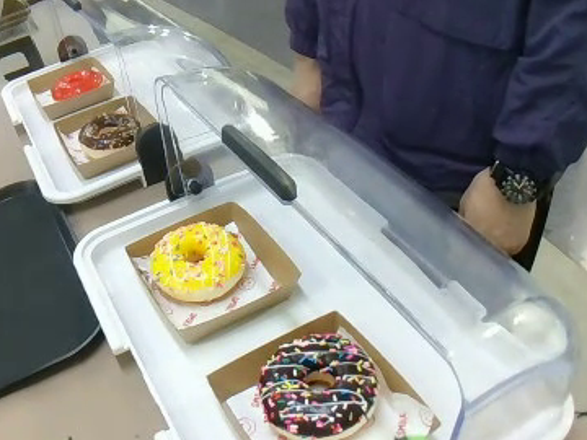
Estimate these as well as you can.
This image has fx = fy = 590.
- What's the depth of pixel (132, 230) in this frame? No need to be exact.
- 64 cm
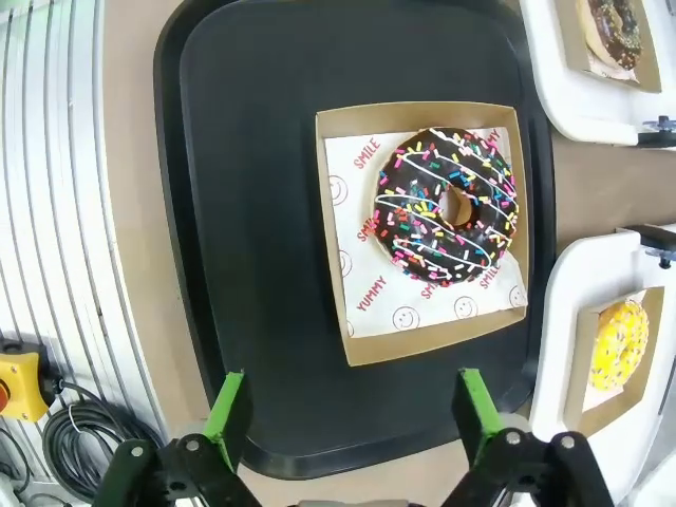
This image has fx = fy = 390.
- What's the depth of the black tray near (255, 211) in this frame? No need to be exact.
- 22 cm
